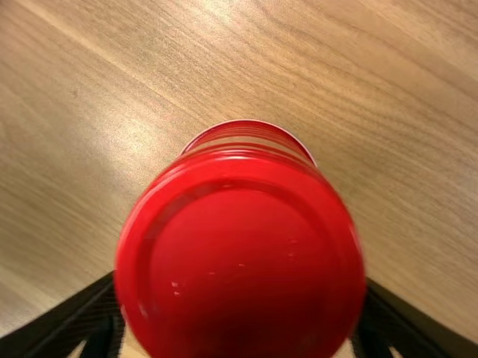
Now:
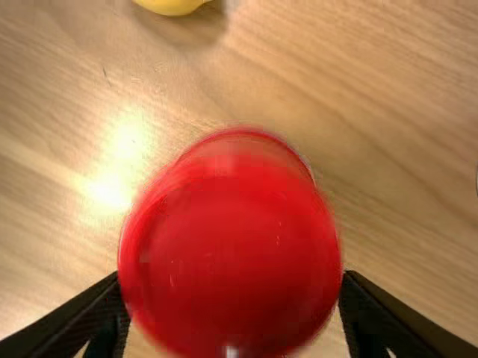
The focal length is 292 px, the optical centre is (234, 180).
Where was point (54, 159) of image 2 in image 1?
hidden
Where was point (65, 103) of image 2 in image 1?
hidden
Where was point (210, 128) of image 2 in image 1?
hidden
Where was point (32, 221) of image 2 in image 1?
out of view
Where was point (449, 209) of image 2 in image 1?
out of view
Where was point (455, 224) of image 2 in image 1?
out of view
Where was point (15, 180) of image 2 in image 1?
hidden
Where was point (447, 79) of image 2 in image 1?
out of view
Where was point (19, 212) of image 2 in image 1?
out of view
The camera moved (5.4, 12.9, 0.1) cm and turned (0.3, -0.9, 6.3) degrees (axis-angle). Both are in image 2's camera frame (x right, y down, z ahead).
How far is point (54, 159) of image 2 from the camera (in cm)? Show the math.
In image 1: hidden, so can't triangulate
Estimated depth ≈ 19.7 cm
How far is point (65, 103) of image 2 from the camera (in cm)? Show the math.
In image 1: hidden, so can't triangulate
Estimated depth ≈ 19.2 cm
